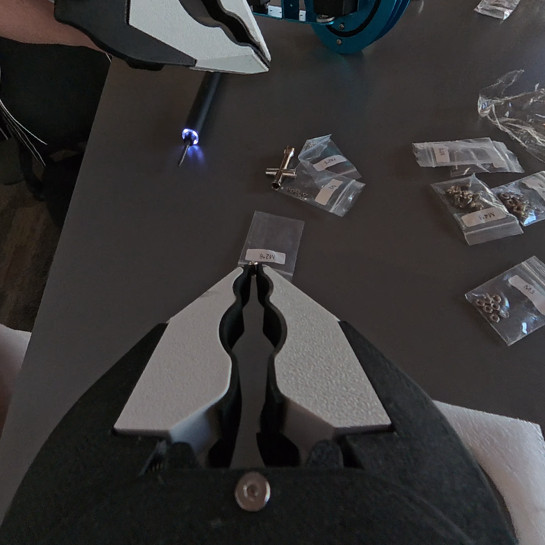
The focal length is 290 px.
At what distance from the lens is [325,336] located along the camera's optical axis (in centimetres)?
8.9

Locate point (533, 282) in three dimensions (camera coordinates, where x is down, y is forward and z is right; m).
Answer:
(0.008, 0.208, 0.181)

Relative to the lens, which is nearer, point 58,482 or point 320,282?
point 58,482

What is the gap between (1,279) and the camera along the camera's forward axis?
4.551ft

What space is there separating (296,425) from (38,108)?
1.358 meters

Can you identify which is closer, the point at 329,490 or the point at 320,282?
the point at 329,490

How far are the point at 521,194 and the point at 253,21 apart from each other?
0.242 metres

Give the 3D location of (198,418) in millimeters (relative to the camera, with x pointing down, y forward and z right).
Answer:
(34, 63, -17)

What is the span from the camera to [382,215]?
0.239 meters

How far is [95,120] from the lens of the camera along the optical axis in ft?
0.985

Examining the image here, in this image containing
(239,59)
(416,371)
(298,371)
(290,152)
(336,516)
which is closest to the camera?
(336,516)

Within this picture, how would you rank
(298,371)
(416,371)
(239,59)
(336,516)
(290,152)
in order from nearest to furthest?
(336,516)
(298,371)
(416,371)
(239,59)
(290,152)

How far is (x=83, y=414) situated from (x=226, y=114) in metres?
0.311

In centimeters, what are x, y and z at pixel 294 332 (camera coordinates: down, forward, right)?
(2.0, 9.1, 0.7)

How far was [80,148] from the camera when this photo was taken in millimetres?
1273

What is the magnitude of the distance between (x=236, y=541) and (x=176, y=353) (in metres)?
0.049

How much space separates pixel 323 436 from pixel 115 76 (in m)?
0.431

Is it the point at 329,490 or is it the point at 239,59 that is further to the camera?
the point at 239,59

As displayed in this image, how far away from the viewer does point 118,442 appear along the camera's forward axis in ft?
0.188

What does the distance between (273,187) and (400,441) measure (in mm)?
220

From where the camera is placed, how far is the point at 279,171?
0.253 meters

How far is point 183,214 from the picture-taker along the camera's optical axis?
0.238m

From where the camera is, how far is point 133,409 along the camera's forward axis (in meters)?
0.064
